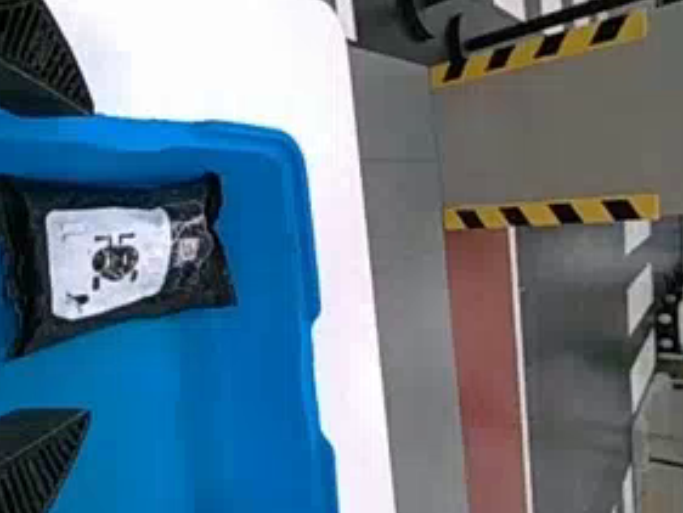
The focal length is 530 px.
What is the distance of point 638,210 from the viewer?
1.98 meters

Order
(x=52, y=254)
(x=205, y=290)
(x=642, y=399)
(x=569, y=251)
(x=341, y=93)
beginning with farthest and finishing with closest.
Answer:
(x=642, y=399) > (x=569, y=251) > (x=341, y=93) > (x=205, y=290) > (x=52, y=254)

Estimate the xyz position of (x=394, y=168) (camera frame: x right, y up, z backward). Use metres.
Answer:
(0.202, 0.343, -2.100)

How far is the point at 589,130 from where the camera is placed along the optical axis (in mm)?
2028

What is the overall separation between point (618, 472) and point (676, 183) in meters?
4.65

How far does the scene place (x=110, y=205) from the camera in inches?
10.28

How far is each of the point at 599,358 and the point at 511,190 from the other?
135.23 inches

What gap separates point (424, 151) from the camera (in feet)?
7.55

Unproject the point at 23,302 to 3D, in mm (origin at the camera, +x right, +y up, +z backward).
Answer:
(-148, -21, -228)

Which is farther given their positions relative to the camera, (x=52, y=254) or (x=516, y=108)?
(x=516, y=108)

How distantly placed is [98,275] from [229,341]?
117 mm

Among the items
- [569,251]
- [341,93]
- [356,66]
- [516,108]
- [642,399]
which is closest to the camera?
[341,93]

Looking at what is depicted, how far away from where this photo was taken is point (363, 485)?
50.7 cm

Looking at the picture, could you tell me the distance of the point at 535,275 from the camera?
3553 millimetres

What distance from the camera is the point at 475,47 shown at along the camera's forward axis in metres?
2.48

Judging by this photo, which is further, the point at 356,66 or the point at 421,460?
the point at 421,460

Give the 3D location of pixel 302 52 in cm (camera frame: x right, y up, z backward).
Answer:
(-3.6, 18.2, -46.9)

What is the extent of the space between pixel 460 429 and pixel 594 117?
145.9 cm

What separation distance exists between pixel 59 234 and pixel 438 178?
225.0 centimetres

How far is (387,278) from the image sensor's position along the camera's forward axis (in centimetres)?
204.6

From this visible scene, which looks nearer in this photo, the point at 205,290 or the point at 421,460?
the point at 205,290

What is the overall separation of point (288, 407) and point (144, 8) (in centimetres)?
27.8

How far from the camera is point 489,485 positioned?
2.84 meters
